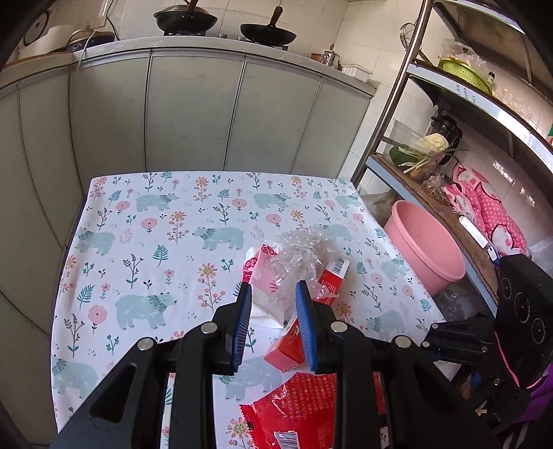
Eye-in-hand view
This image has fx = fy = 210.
Prompt: Camera-to-surface at (282,345) range? Answer in a sentence.
Response: Its depth is about 15.0 cm.

Prompt: Are the camera and the surface at (384,155) less than 100 cm apart? (yes/no)
Response: Yes.

Prompt: Report the point-to-point distance between the surface at (158,99) and the surface at (282,345). Tell me briefly.
Response: Close to 95.0 cm.

Prompt: From where this photo was taken, how far away is the surface at (429,234)? Tell me briefly.
Response: Approximately 45.3 cm.

